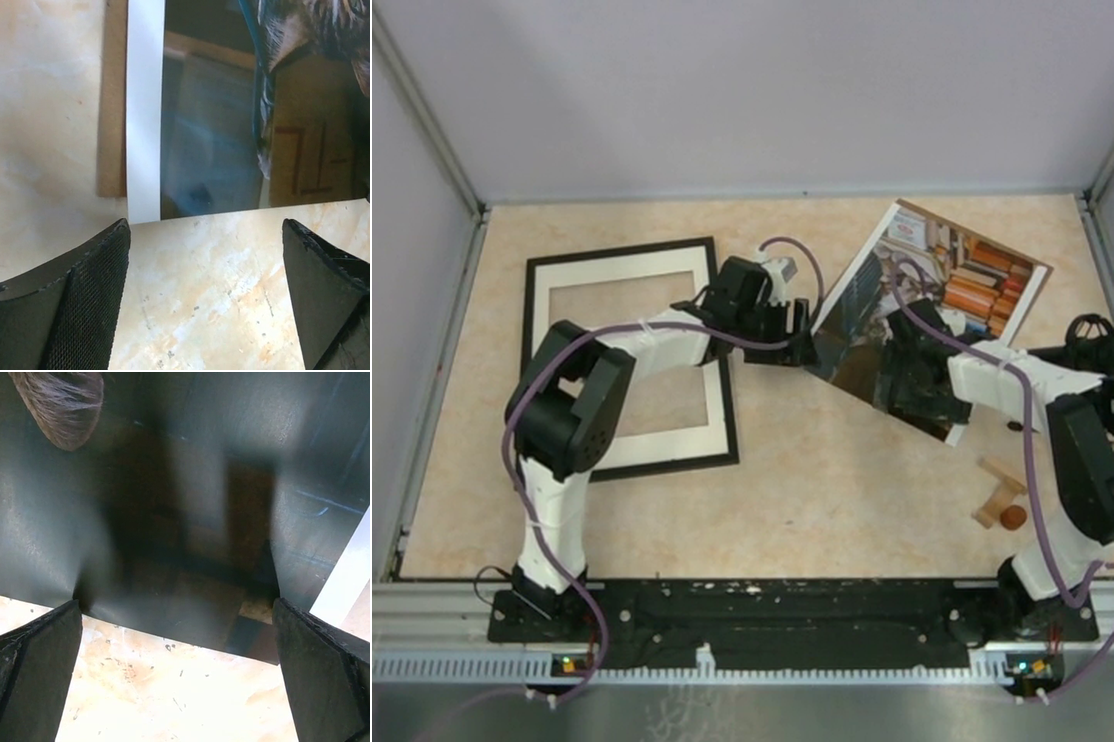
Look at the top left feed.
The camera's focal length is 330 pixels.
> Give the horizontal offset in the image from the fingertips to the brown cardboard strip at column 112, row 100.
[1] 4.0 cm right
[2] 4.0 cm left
2
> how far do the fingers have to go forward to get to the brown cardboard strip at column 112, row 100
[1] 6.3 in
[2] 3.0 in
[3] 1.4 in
3
